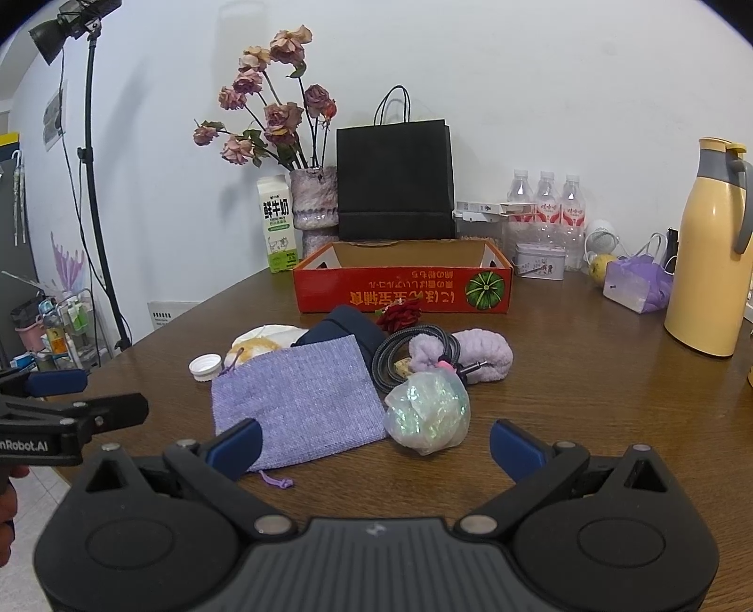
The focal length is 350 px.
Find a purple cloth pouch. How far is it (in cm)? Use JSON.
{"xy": [636, 283], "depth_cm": 47.1}
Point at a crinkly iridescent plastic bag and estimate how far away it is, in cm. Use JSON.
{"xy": [427, 417], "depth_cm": 23.3}
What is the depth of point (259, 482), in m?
0.239
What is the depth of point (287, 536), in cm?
5.3
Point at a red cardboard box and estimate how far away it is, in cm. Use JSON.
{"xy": [451, 275], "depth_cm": 48.3}
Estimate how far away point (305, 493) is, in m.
0.231
